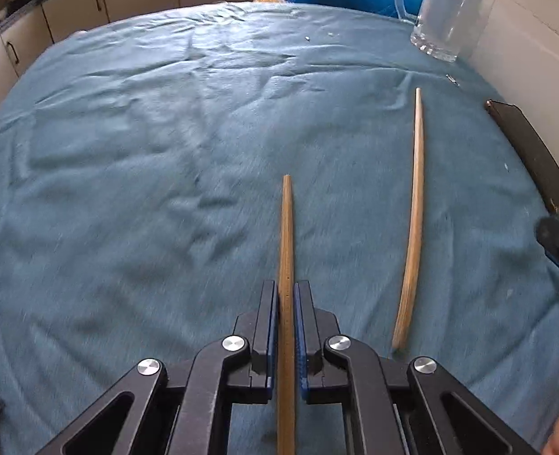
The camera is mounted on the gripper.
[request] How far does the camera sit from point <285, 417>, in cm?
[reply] 10.0 cm
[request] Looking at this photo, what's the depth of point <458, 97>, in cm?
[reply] 24.1 cm
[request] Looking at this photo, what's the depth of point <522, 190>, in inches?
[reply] 7.3 in
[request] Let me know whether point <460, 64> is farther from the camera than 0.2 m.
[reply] Yes
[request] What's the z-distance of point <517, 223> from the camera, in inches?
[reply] 6.5 in
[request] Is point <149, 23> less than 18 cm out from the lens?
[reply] No
